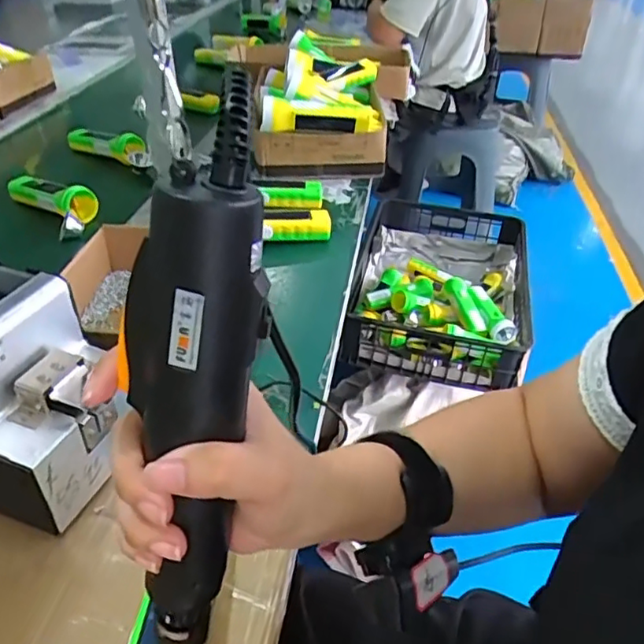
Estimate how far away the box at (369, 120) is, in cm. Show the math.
Opposite edges: (255, 94), (408, 94)
Physical span ≈ 27.3 cm
Span in pixels = 408 − 255 = 153 px
Focal length ≈ 590 px
Distance = focal length × physical span ÷ span in pixels = 590 × 27.3 ÷ 153 = 105.3 cm
